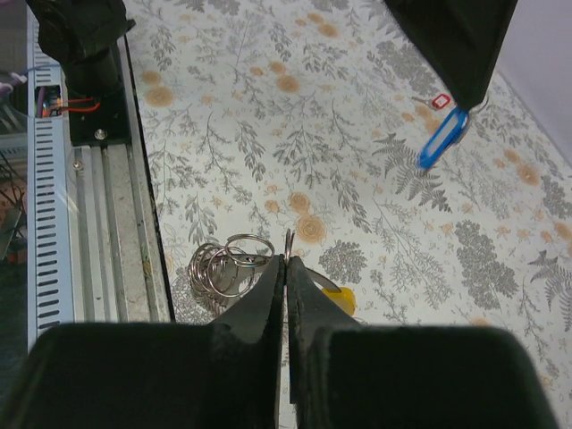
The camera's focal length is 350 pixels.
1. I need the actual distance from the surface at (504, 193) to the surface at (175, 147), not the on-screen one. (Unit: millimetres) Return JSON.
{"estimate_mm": 509}
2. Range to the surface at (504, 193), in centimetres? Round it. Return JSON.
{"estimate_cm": 56}
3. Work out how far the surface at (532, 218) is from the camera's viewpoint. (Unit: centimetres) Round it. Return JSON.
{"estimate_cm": 54}
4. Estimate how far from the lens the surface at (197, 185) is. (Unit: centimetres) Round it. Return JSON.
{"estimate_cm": 45}
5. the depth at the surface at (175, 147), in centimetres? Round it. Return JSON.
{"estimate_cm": 47}
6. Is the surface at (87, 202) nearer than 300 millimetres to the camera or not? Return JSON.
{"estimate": false}
